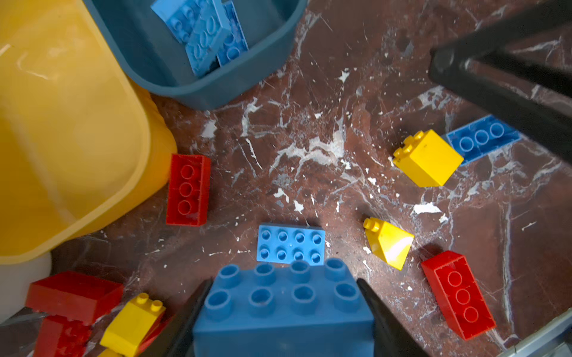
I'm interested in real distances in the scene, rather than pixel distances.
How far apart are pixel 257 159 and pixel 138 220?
0.140 metres

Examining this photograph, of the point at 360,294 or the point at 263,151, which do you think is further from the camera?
the point at 263,151

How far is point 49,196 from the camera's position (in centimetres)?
20.8

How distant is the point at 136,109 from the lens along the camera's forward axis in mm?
152

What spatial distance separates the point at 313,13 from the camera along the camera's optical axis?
22.4 centimetres

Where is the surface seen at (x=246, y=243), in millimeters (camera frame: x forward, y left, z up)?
(211, 41, -65)

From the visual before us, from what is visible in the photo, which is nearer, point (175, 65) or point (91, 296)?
point (91, 296)

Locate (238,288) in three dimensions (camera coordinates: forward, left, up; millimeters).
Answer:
(84, 19, -43)

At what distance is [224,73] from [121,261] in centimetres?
21.0

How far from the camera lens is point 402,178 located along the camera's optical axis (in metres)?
0.212

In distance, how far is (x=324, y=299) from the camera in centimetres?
7.7

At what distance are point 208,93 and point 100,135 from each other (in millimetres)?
143

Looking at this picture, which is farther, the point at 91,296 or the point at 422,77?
the point at 422,77

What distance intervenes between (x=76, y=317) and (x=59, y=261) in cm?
7.3

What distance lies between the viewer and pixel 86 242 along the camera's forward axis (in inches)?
8.39

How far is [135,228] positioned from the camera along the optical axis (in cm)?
21.3

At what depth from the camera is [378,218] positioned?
21.0 centimetres
